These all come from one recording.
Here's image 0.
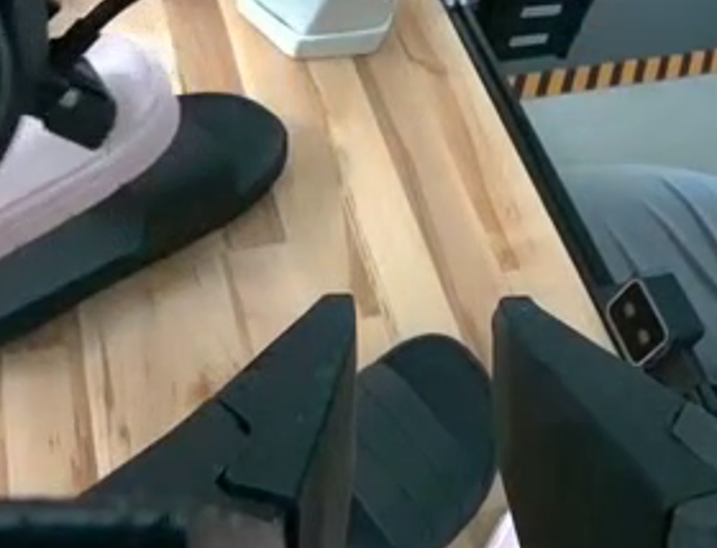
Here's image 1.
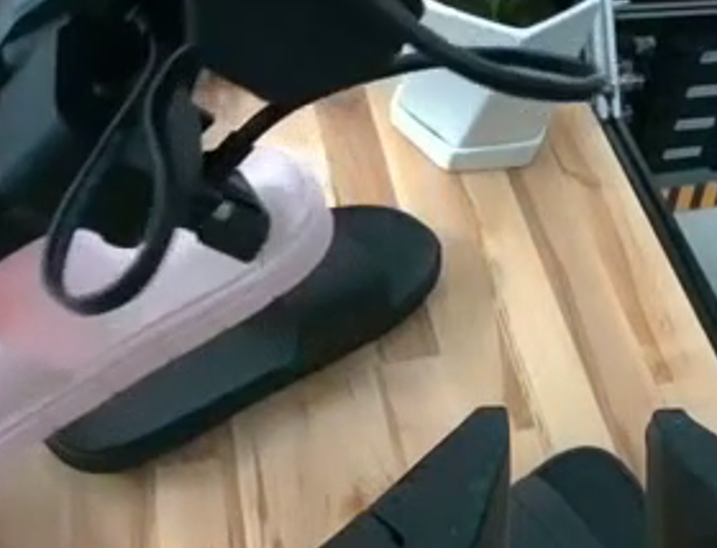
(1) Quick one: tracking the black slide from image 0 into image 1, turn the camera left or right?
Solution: right
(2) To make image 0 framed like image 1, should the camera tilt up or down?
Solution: up
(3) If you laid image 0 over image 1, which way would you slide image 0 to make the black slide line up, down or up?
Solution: down
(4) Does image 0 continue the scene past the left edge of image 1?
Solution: no
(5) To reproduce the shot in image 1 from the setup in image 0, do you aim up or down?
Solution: up
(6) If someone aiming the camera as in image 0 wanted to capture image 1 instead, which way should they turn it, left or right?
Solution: left
